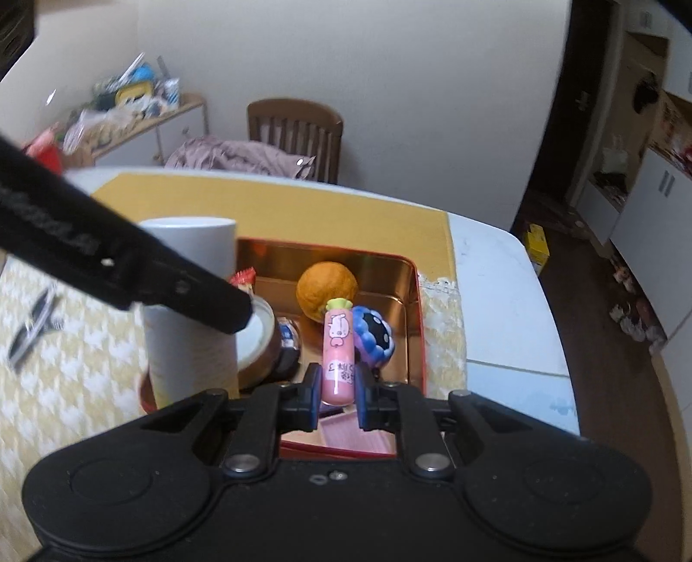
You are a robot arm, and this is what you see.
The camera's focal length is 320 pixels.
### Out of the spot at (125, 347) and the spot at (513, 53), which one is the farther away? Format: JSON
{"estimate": "spot at (513, 53)"}

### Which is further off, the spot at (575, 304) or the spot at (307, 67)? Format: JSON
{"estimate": "spot at (575, 304)"}

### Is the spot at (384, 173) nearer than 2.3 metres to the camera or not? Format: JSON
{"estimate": true}

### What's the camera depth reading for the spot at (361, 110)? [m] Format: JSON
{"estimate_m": 0.989}

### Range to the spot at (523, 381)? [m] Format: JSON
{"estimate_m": 0.268}

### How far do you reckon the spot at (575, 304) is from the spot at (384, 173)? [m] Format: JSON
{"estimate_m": 1.282}

